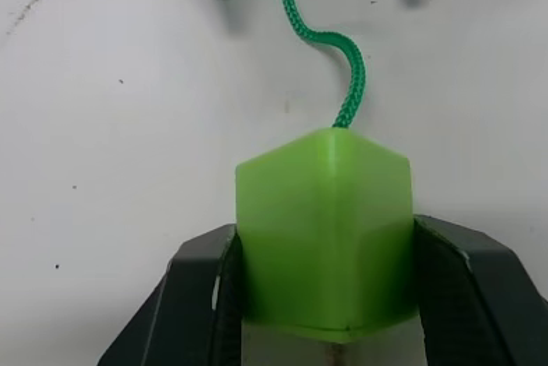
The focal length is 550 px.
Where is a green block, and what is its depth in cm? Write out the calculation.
Location: (324, 203)
Edges: (322, 130), (329, 341)
Size in the image = √((329 − 322)² + (341 − 130)²) = 211 px
True size ≈ 3.1 cm
Distance = focal length × true size / size in the image = 550 × 3.1 / 211 = 8.1 cm
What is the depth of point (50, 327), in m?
0.098
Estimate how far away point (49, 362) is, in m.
0.097
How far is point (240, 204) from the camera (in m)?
0.096
